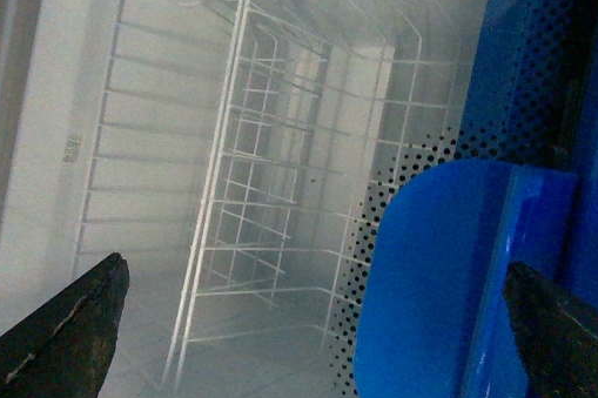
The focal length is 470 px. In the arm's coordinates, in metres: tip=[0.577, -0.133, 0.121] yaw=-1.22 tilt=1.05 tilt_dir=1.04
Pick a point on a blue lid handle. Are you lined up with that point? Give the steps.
Blue lid handle: at (448, 296)
Going straight down, the gripper lands at: (388, 274)
Error right in the picture ~ 0.015 m
Error up in the picture ~ -0.005 m
Picture right, in the arm's axes = (cos(yaw), sin(yaw)) = (cos(-1.22), sin(-1.22)) = (0.344, -0.939)
Picture up, in the arm's axes = (-sin(yaw), cos(yaw)) = (0.939, 0.344)
Move = error right * picture right + error up * picture up = 0.015 * (0.344, -0.939) + (-0.005) * (0.939, 0.344) = (0.000, -0.016) m
New position = tip + move = (0.577, -0.133) + (0.000, -0.016) = (0.577, -0.149) m
Distance to move = sqrt(0.000**2 + (-0.016)**2) = 0.016 m
Lined up (within 0.02 m)? 0.016 < 0.02, so yes
